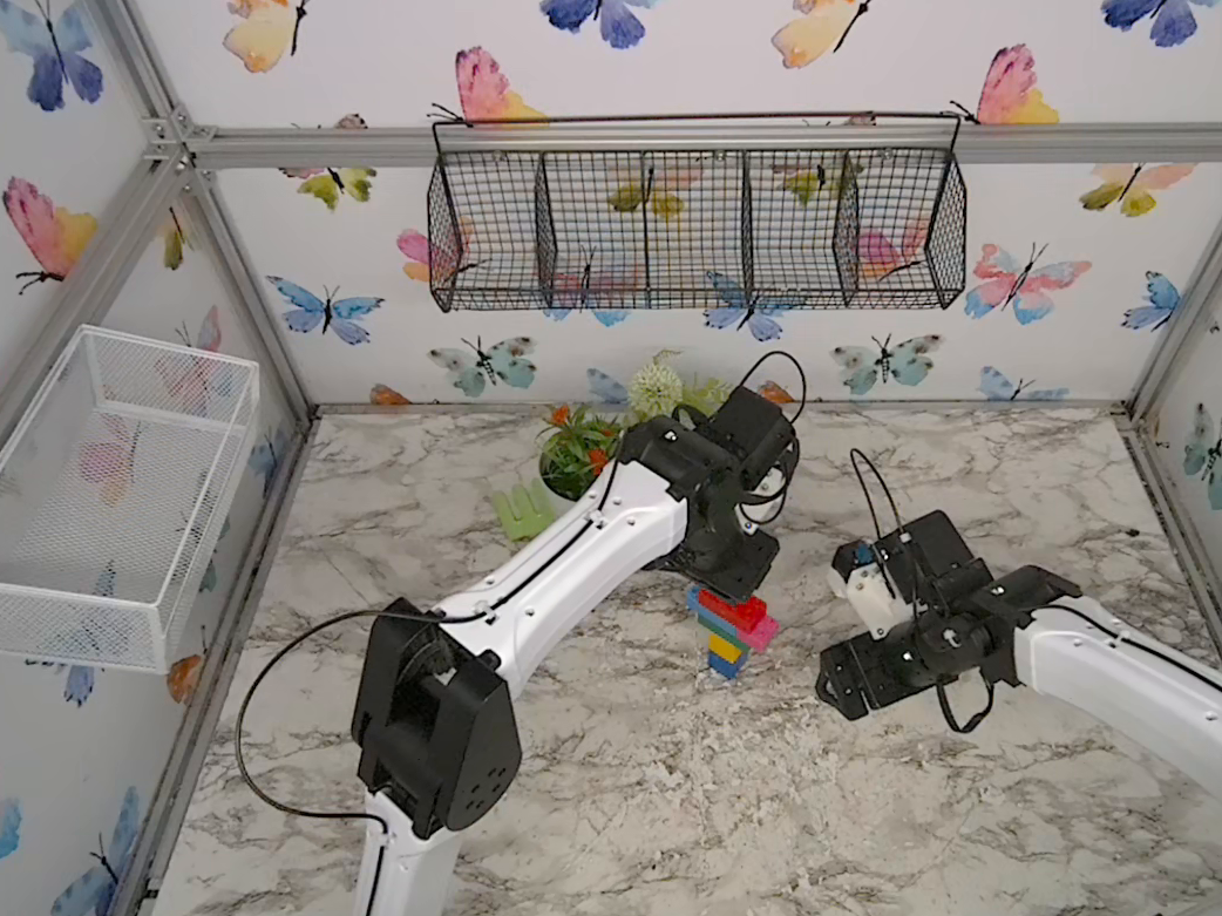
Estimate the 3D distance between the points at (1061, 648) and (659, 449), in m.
0.30
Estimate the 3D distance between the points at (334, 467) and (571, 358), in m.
0.35
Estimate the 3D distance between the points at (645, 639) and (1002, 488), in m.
0.51
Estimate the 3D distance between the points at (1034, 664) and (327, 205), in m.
0.91
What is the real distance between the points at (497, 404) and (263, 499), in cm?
33.9
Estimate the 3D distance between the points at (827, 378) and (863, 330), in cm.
8.8
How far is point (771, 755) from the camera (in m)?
0.92
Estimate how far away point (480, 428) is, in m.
1.21
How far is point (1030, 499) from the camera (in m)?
1.14
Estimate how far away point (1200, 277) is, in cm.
109.1
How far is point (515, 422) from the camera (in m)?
1.23
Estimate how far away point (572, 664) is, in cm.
98.5
